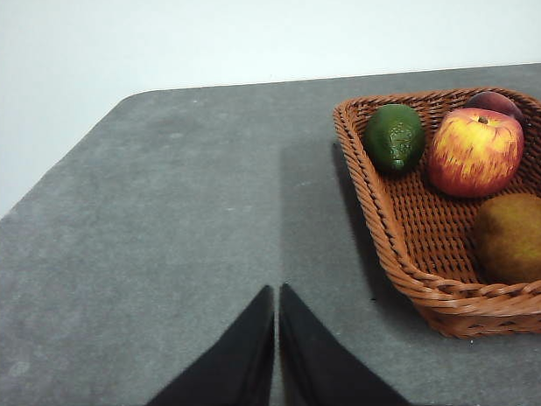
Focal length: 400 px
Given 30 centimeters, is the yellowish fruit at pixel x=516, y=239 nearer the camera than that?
yes
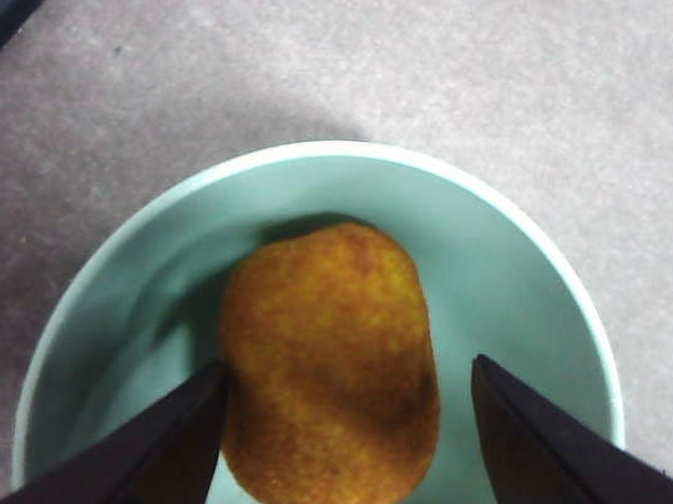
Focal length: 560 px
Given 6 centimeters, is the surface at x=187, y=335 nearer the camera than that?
no
